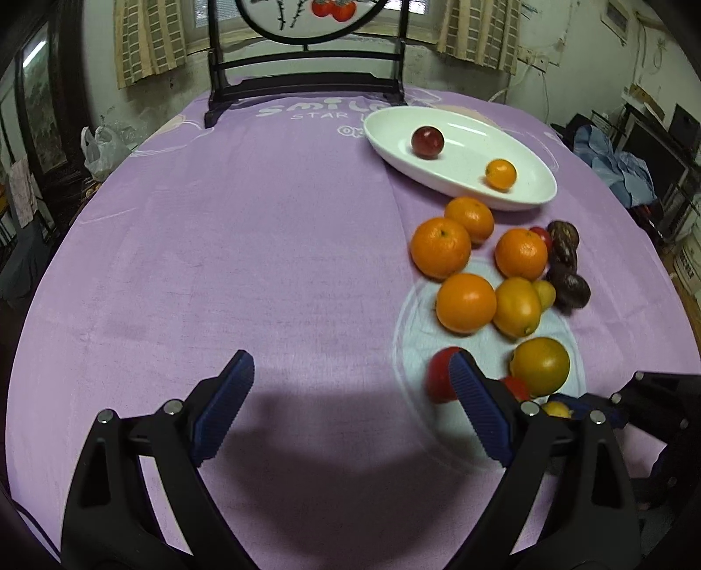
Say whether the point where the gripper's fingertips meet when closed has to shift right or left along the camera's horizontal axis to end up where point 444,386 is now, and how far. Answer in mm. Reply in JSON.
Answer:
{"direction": "right", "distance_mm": 48}

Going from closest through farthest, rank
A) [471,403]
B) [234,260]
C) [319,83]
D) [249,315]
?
1. [471,403]
2. [249,315]
3. [234,260]
4. [319,83]

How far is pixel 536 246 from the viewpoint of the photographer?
17.0 cm

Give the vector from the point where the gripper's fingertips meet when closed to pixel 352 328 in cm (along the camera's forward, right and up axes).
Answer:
(3.2, 0.2, 0.5)

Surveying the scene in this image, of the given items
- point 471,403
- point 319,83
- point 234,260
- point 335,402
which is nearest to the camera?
point 471,403

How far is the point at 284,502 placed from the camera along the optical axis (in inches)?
3.86

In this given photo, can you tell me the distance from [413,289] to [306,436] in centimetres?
11.7

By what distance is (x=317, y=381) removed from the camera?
142mm

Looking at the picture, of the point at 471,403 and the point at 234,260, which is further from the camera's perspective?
the point at 234,260

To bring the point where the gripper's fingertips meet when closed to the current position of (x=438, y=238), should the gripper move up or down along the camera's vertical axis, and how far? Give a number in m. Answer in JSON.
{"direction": "up", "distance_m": 0.062}

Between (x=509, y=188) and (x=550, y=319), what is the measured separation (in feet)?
0.571

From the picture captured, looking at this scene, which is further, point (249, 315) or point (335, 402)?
point (249, 315)

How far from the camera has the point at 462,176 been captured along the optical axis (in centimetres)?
27.3

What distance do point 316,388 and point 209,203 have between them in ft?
0.644

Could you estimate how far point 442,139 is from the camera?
0.269 m

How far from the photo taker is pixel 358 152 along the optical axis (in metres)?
0.290

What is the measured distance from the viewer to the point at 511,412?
6.7cm

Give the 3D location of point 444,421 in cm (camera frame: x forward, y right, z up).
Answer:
(12.8, 5.3, -7.9)

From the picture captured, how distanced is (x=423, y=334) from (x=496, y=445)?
0.100 m

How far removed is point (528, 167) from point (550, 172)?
0.134 ft

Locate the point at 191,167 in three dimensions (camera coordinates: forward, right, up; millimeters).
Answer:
(264, -191, 134)

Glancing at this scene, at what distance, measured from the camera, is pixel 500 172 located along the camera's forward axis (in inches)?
9.60

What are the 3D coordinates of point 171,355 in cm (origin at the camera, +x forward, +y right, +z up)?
(14.0, -11.5, -4.9)

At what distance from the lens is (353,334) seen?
6.31 inches

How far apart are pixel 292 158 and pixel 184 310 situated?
0.204 m

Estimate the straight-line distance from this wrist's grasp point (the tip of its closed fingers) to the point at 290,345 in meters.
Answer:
0.042

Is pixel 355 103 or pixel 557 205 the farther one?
pixel 355 103
